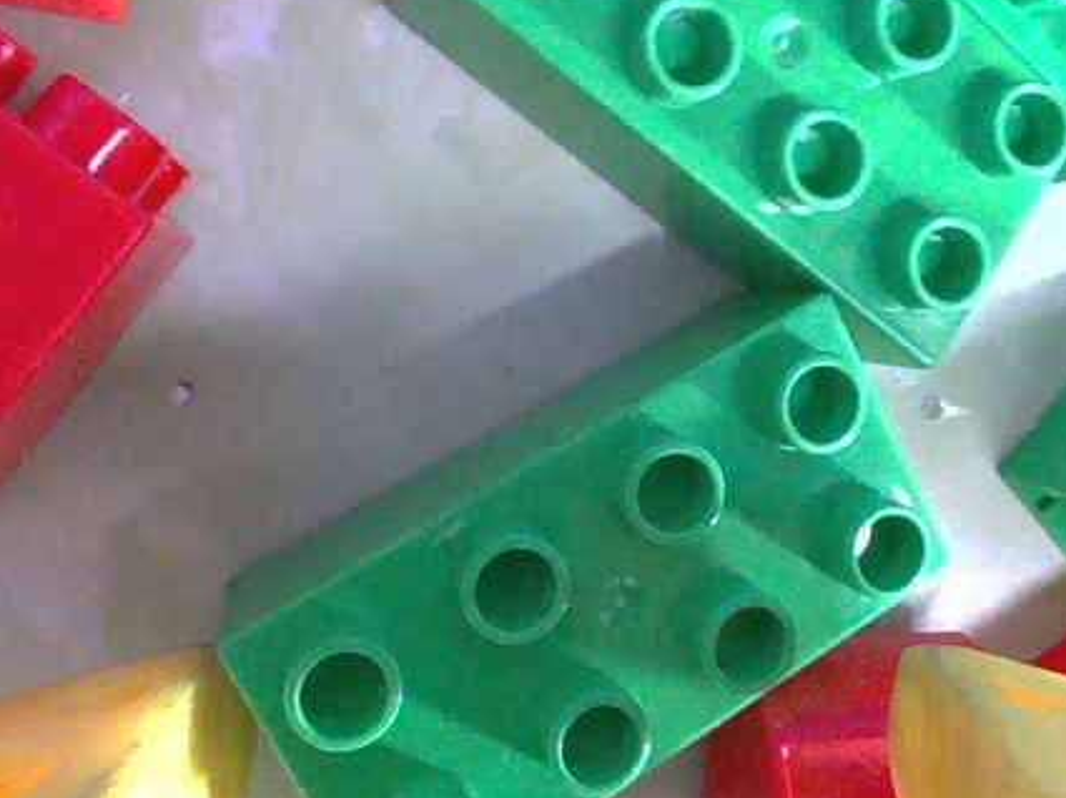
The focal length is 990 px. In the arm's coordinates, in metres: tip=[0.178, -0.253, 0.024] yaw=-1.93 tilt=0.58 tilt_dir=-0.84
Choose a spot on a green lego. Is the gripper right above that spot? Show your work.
Green lego: at (585, 603)
Going straight down, the gripper lands at: (570, 633)
Gap right in the image: about -0.001 m
Gap up in the image: about 0.005 m
Image right, in the arm's axes = (cos(yaw), sin(yaw)) = (cos(-1.93), sin(-1.93)) = (-0.352, -0.936)
Image up, in the arm's axes = (-sin(yaw), cos(yaw)) = (0.936, -0.352)
Move = gap right * image right + gap up * image up = -0.001 * (-0.352, -0.936) + 0.005 * (0.936, -0.352) = (0.005, -0.001) m
New position = tip + move = (0.178, -0.253) + (0.005, -0.001) = (0.183, -0.254) m
Length of the move = sqrt(0.005^2 + (-0.001)^2) = 0.005 m
Lined up (within 0.02 m)? 0.005 < 0.02, so yes
